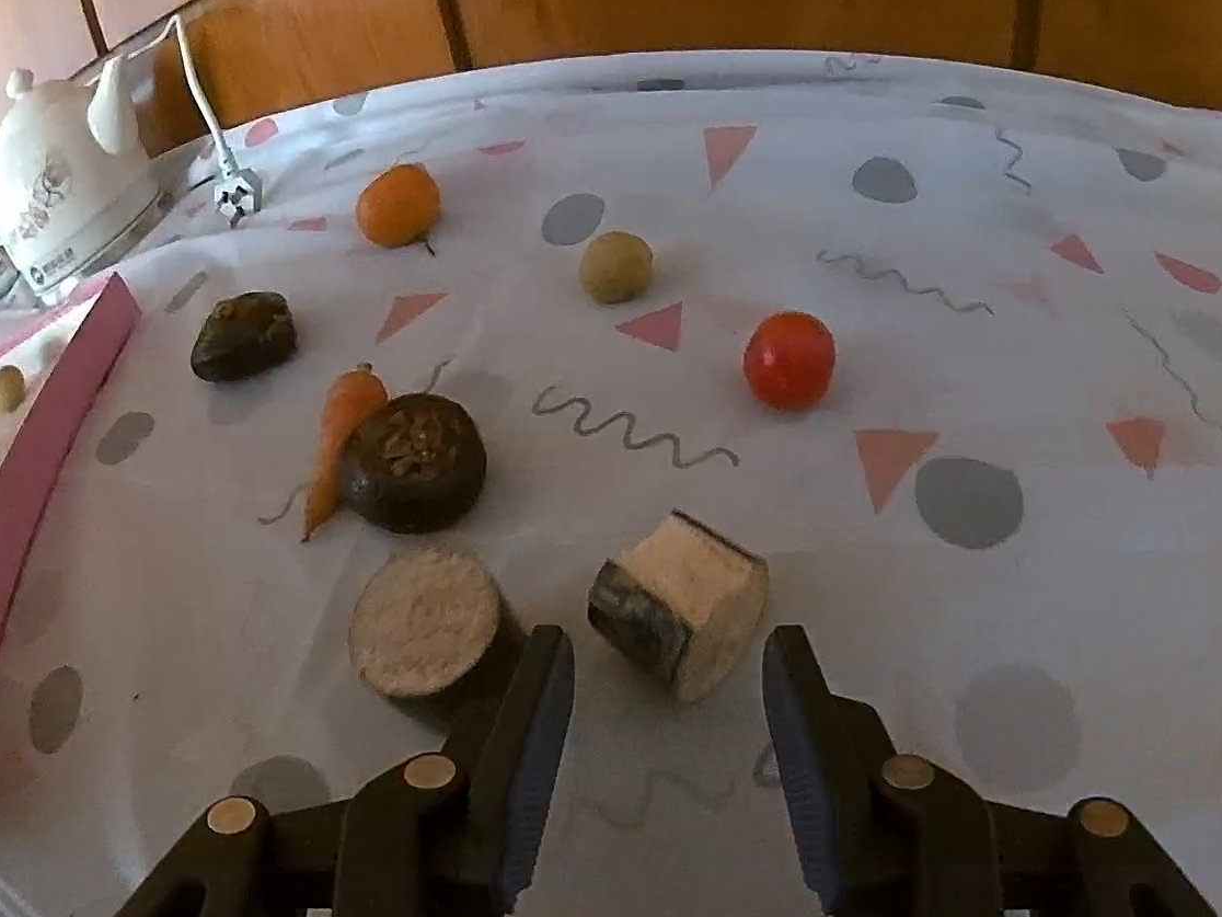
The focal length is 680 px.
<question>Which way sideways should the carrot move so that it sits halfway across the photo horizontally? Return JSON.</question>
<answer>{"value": "right"}</answer>
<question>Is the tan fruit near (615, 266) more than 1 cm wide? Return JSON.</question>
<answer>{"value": true}</answer>
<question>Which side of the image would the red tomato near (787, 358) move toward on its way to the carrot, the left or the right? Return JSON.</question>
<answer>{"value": "left"}</answer>
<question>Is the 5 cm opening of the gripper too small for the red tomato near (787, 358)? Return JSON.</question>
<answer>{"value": false}</answer>
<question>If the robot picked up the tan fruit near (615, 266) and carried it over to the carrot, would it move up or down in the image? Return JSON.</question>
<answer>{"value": "down"}</answer>
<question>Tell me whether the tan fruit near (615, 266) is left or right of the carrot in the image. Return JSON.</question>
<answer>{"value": "right"}</answer>
